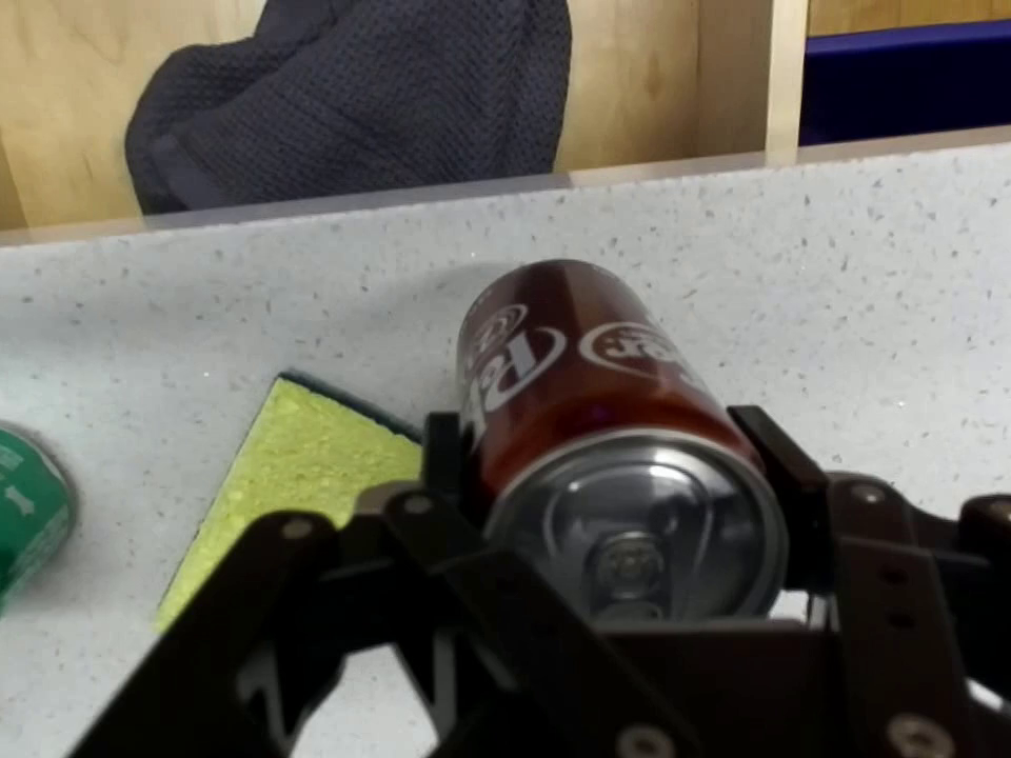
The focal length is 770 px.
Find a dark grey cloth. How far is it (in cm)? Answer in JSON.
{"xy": [378, 93], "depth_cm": 32.9}
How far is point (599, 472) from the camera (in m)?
0.129
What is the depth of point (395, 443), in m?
0.260
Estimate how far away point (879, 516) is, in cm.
12.0
